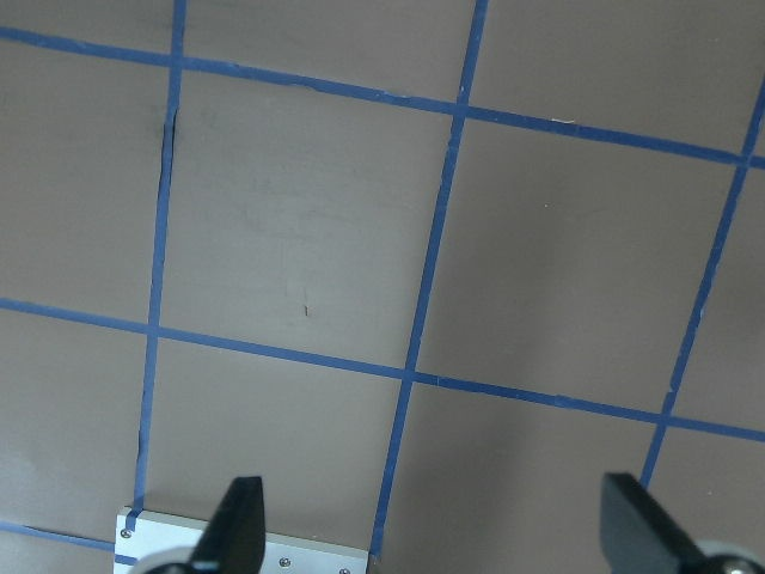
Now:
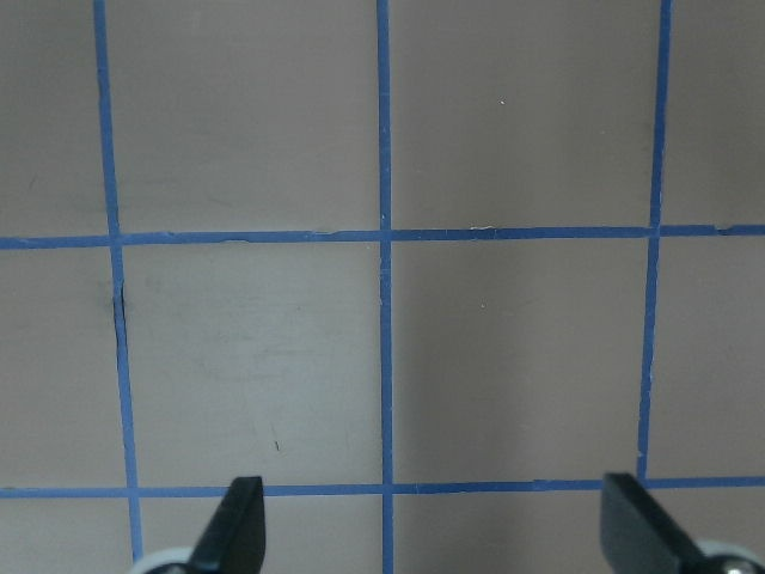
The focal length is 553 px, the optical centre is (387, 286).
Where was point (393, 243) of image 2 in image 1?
[467, 120]
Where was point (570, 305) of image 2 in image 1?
[637, 223]
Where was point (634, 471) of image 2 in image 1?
[660, 406]
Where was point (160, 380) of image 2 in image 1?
[199, 221]
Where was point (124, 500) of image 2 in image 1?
[143, 336]
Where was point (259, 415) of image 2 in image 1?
[294, 276]
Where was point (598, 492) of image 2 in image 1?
[619, 419]
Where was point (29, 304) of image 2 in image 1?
[76, 114]
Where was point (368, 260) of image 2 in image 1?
[437, 133]
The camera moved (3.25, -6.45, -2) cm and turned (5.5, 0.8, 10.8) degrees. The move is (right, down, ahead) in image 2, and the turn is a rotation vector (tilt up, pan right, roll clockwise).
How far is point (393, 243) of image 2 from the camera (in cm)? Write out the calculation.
Match in image 1: (467, 120)
Lens distortion: small
Without the rotation = (467, 120) rotated by (-5.5, -0.8, -10.8) degrees = (431, 165)
Shift in y = 165 − 243 = -78 px
Pixels from centre = 165 − 286 = -121 px
Depth = (focal length × move down − pixels from centre × move ahead) ÷ shift = (553 × (-6.45) − (-121) × (-2)) ÷ (-78) = (-3566.85 − 242) ÷ (-78) = -3808.85 ÷ (-78) = 48.8 cm
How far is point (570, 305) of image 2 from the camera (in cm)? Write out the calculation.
Match in image 1: (637, 223)
Lens distortion: small
Without the rotation = (637, 223) rotated by (-5.5, -0.8, -10.8) degrees = (614, 232)
Shift in y = 232 − 305 = -73 px
Pixels from centre = 232 − 286 = -54 px
Depth = (focal length × move down − pixels from centre × move ahead) ÷ shift = (553 × (-6.45) − (-54) × (-2)) ÷ (-73) = (-3566.85 − 108) ÷ (-73) = -3674.85 ÷ (-73) = 50.3 cm
